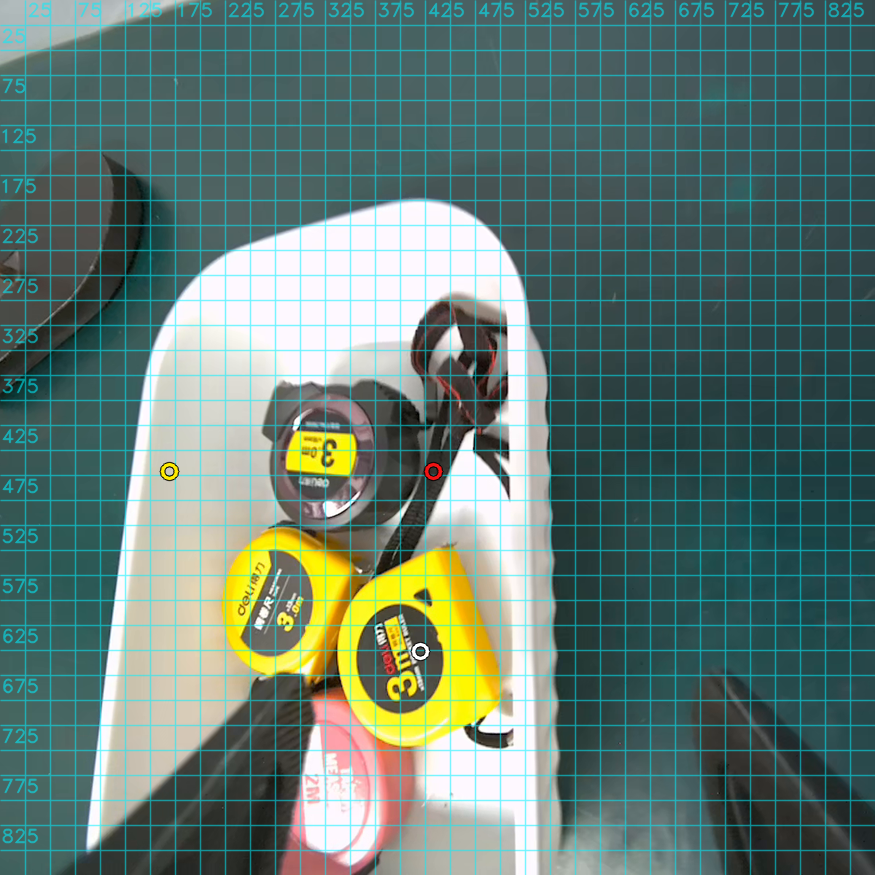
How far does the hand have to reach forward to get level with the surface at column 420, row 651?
6.4 centimeters.

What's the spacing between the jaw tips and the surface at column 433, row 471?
12.5 centimeters.

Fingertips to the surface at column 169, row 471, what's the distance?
18.1 centimeters.

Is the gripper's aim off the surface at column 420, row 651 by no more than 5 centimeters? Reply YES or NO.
NO.

